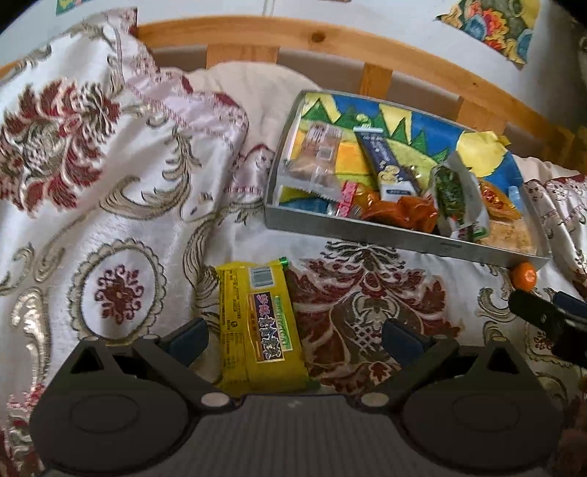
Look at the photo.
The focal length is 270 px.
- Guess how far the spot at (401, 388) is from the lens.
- Approximately 6.3 cm.
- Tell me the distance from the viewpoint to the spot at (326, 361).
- Looks like 16.8 cm.
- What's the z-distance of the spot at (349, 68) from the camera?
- 36.6 cm, roughly.
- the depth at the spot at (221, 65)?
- Somewhere near 33.2 cm.
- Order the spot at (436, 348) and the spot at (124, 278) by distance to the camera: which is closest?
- Looks like the spot at (436, 348).
